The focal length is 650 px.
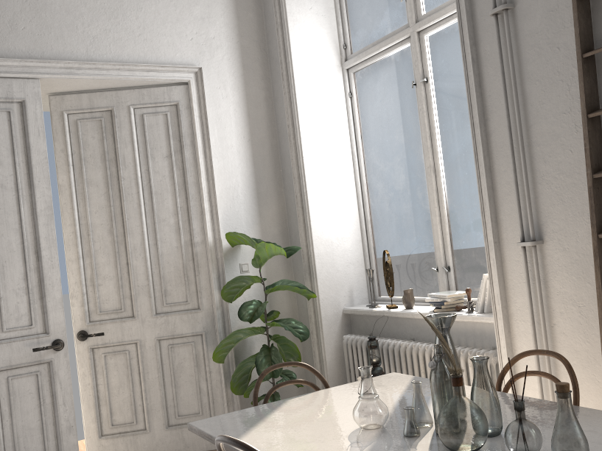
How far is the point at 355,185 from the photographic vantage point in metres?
5.27

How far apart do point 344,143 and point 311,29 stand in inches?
36.6

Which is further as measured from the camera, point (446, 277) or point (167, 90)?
point (167, 90)

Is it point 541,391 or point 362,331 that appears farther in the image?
point 362,331

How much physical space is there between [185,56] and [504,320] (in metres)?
3.12

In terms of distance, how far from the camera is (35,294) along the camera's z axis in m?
4.40

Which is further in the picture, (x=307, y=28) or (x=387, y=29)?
(x=307, y=28)

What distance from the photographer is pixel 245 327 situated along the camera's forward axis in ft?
16.7

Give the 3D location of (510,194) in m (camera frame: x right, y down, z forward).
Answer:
(1.06, -0.16, 3.30)

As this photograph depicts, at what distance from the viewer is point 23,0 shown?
14.7 feet

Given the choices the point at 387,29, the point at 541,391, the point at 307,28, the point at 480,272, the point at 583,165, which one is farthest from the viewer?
the point at 307,28

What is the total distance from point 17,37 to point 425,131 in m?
2.85

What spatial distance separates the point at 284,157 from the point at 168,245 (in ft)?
3.83

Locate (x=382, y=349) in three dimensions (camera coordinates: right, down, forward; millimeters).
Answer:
(572, 865, 4555)

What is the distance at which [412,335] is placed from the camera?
4504 mm

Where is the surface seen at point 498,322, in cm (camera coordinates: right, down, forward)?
(104, 51, 343)

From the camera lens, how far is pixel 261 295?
5.18m

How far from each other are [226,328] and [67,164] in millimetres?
1720

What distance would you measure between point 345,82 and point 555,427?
385 cm

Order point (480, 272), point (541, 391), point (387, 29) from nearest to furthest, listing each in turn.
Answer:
point (541, 391)
point (480, 272)
point (387, 29)

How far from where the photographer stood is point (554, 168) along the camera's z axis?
10.0ft

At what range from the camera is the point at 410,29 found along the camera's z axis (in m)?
4.54

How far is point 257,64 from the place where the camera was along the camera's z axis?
5.34m
